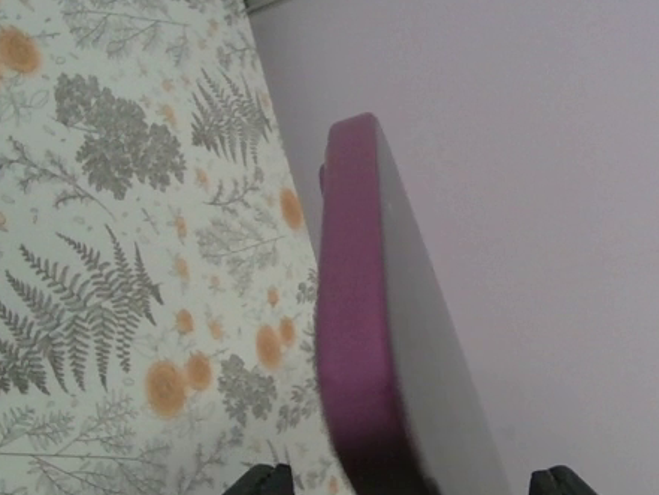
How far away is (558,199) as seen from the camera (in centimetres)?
69.0

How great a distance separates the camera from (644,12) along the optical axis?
635mm

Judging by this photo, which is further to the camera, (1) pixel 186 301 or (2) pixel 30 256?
(1) pixel 186 301

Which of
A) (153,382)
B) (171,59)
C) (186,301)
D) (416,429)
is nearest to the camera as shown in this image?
(416,429)

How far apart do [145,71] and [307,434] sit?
0.35 meters

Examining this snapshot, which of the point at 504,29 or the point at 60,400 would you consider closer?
the point at 60,400

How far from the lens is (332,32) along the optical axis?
0.76 metres

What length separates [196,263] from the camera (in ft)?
1.77

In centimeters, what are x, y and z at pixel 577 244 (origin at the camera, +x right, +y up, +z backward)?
(27.4, 0.3, -68.8)

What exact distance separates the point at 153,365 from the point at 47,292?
0.10 metres

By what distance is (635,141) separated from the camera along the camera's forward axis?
2.142ft

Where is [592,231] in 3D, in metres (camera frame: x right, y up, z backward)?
(0.287, 0.018, -0.680)

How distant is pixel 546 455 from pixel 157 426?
0.48 metres

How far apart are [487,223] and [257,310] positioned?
28.4cm

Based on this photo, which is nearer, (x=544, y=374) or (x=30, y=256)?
(x=30, y=256)

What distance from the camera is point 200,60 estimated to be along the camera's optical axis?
626 millimetres

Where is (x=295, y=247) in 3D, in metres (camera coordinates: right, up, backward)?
(-0.035, 0.000, -0.701)

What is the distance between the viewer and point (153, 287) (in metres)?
0.49

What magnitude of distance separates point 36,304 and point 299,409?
0.30m

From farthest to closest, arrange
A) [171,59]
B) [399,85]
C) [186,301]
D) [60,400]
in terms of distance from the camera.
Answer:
[399,85] > [171,59] > [186,301] > [60,400]

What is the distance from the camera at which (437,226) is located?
0.74m

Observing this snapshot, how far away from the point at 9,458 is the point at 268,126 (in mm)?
445

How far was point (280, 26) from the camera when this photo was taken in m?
0.79
